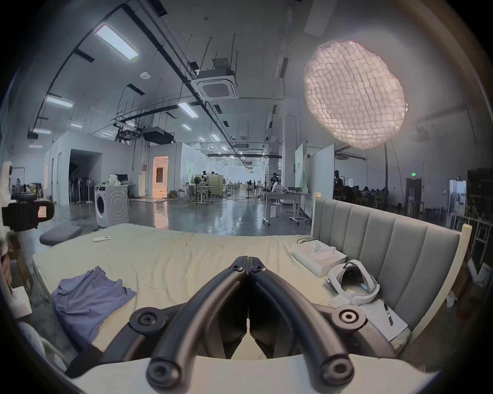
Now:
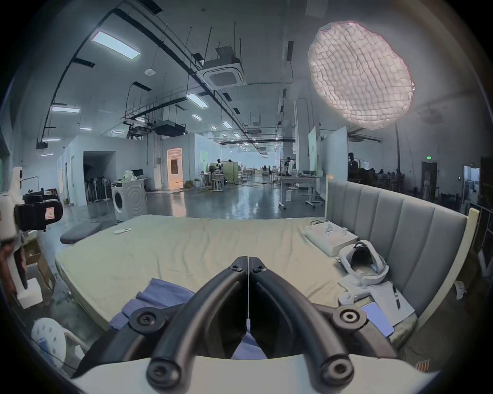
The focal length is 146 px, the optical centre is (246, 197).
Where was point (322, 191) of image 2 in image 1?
[308, 208]
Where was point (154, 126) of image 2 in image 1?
[143, 132]
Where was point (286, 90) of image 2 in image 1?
[276, 106]
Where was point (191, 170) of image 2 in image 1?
[176, 180]
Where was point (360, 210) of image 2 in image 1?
[349, 229]
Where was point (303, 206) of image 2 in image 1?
[287, 222]
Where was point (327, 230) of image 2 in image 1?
[315, 249]
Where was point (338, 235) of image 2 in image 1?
[327, 254]
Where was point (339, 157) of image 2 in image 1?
[324, 175]
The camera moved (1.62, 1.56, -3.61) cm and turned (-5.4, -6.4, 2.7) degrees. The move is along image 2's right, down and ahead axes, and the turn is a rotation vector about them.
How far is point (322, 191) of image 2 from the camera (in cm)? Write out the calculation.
In image 1: (308, 208)
Lens distortion: too large to triangulate
Estimated depth ≈ 393.4 cm
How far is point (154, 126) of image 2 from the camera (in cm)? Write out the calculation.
In image 1: (143, 132)
Lens distortion: too large to triangulate
Estimated depth ≈ 558.5 cm
